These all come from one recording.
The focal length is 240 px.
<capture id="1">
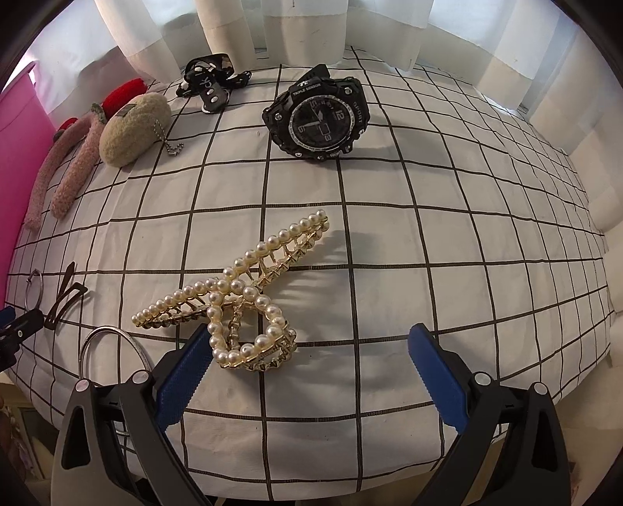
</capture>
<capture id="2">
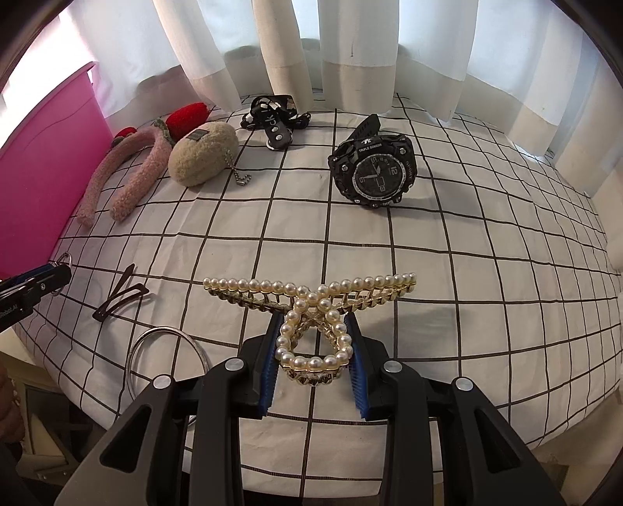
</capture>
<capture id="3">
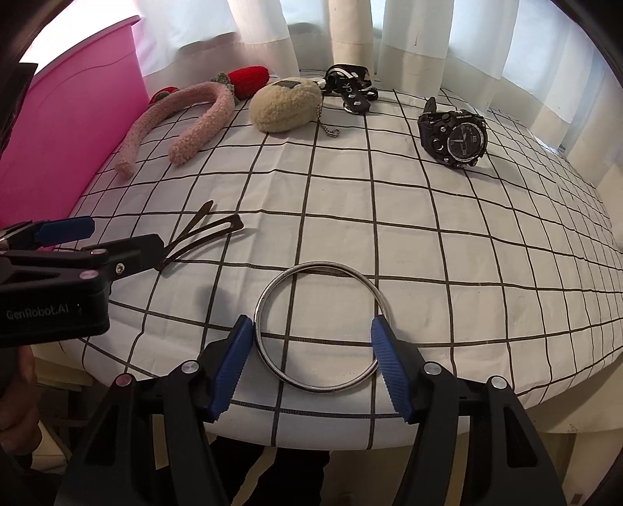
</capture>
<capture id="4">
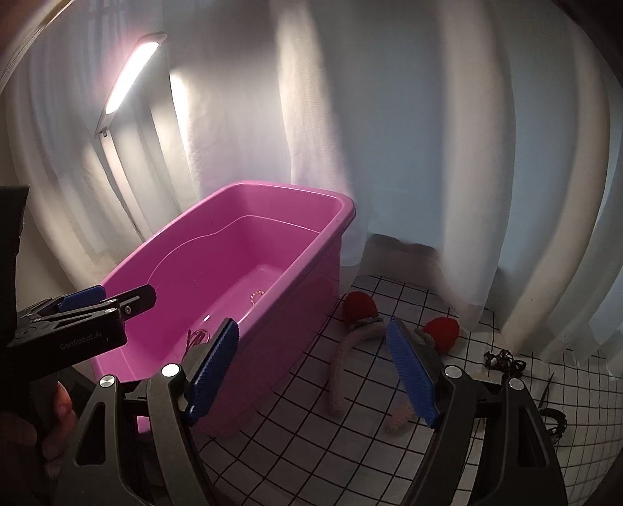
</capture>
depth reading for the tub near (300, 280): 216 millimeters
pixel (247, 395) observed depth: 244 millimeters
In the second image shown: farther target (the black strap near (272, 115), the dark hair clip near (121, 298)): the black strap
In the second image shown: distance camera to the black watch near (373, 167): 152 millimeters
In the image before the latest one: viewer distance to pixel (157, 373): 106 millimeters
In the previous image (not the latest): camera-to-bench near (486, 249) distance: 143 millimeters
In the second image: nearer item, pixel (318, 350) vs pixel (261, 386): pixel (261, 386)
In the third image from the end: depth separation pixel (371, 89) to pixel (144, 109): 86 millimeters
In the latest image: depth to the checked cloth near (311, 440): 254 millimeters
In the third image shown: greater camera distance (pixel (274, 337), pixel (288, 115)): pixel (288, 115)
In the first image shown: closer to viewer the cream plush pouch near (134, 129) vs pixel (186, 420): pixel (186, 420)
